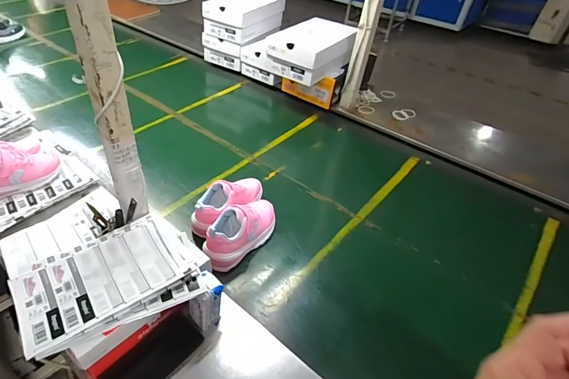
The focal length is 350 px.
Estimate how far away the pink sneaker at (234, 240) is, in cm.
77.0
